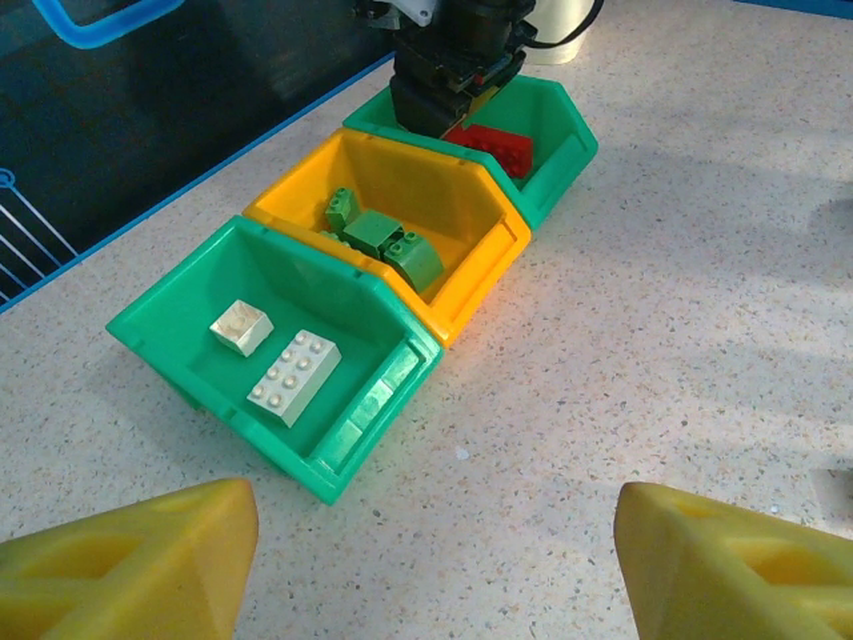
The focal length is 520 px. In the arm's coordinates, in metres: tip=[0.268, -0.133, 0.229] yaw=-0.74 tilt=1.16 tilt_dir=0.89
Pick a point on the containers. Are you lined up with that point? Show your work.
Containers: pixel (373, 400)
Going straight down, the gripper lands: below the picture
Error right in the picture ≈ -0.062 m
Error up in the picture ≈ 0.129 m
Picture right, in the arm's axes = (cos(yaw), sin(yaw)) = (cos(-0.74), sin(-0.74)) = (0.738, -0.674)
Picture up, in the arm's axes = (-sin(yaw), cos(yaw)) = (0.674, 0.738)
Move = error right × picture right + error up × picture up = -0.062 × (0.738, -0.674) + 0.129 × (0.674, 0.738) = (0.041, 0.137) m
Goal = tip + move = (0.268, -0.133) + (0.041, 0.137) = (0.309, 0.004) m
Length of the move = √(0.041² + 0.137²) = 0.143 m
Lined up (within 0.02 m)? 0.143 ≥ 0.02, so no
